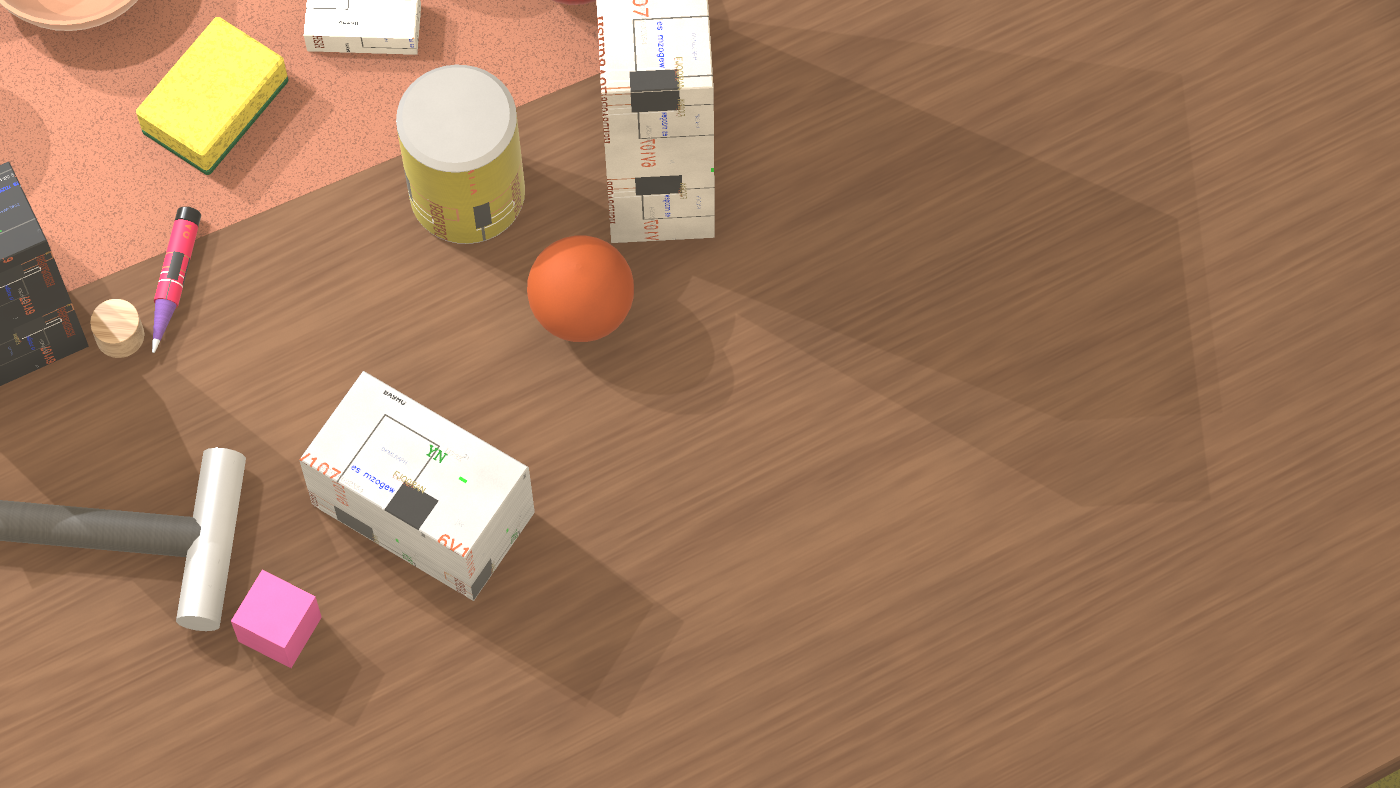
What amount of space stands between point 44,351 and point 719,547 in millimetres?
439

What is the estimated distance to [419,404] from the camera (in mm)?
2212

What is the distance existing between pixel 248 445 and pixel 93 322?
0.409ft

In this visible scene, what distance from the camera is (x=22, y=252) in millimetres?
2167

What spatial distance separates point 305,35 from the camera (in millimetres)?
2373

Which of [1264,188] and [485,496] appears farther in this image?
[1264,188]

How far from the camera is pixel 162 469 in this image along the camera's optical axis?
7.474 feet

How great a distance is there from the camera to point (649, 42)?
7.094 ft

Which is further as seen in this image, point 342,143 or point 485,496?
point 342,143

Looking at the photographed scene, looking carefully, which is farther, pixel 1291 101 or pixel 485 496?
pixel 1291 101

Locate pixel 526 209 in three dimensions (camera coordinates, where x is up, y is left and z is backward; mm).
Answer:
(118, 111, -2347)

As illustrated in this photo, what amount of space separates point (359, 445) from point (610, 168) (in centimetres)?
22.8

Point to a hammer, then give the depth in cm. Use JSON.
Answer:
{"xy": [153, 534], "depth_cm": 223.5}

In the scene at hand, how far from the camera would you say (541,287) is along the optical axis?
2264mm

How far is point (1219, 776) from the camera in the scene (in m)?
2.195

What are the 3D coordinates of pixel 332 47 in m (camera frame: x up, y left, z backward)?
(0.225, 0.239, -2.386)

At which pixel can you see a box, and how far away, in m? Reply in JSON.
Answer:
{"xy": [363, 26], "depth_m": 2.374}

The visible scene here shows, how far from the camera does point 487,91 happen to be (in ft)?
7.404

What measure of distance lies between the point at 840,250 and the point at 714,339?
10.1 cm
